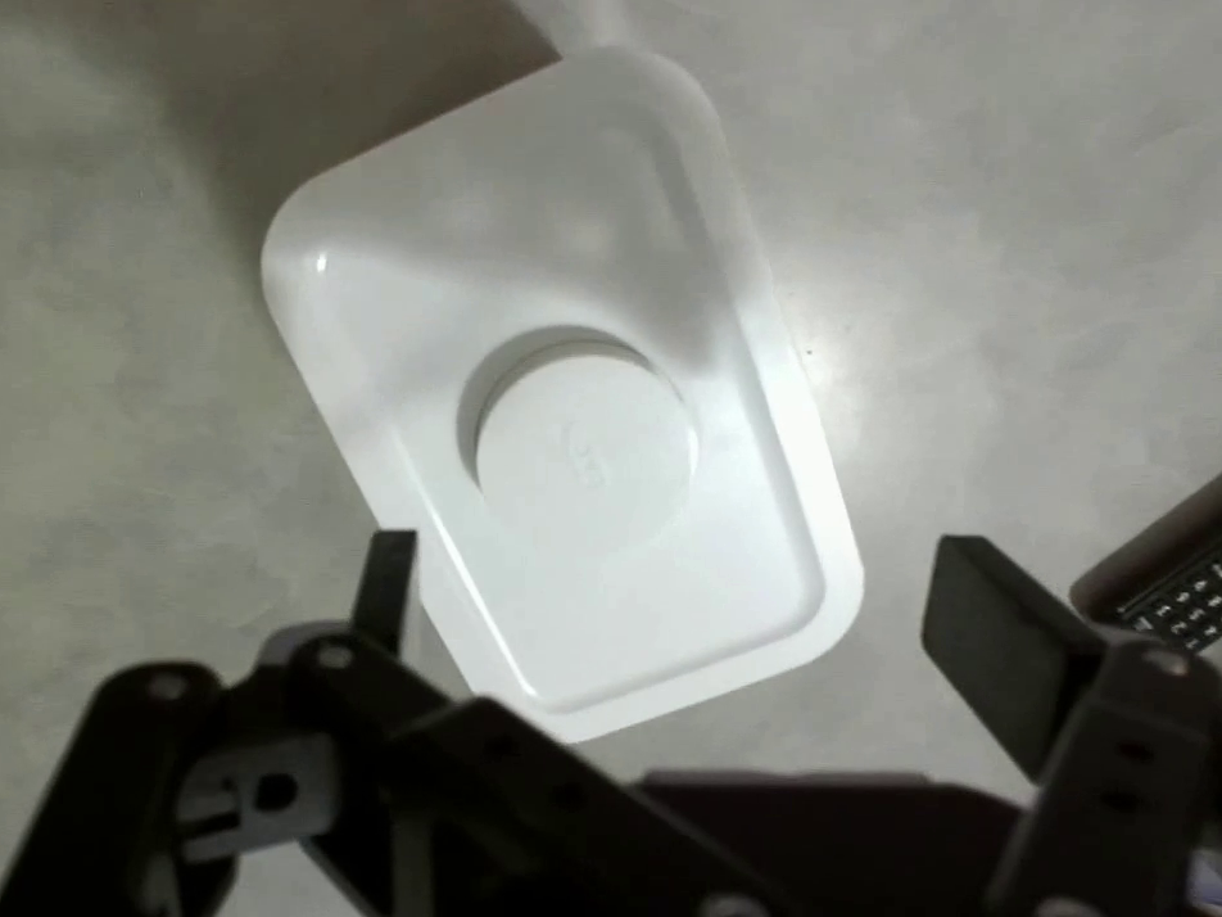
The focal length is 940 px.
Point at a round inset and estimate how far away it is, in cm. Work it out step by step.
Location: (587, 446)
Opposite edges: (508, 375), (660, 527)
Size in the image = sqrt((660 - 508)^2 + (527 - 375)^2) = 215 px
Actual size ≈ 5.3 cm
Depth = focal length * actual size / size in the image = 940 * 5.3 / 215 = 23.2 cm
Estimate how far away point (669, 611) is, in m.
0.243
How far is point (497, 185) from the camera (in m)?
0.206
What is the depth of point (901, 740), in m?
0.465
